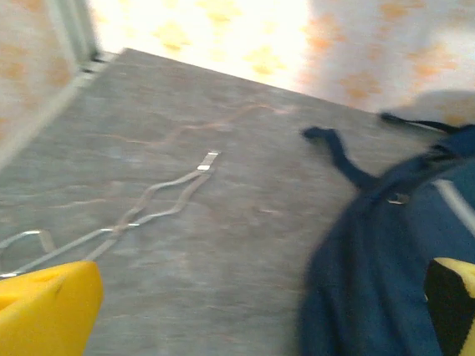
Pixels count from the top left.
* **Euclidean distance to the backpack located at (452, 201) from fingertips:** 25 cm.
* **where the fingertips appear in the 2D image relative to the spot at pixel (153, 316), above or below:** Above.
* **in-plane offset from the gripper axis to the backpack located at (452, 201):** Right by 16 cm / down by 8 cm.
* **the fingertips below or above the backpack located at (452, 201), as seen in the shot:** Below.
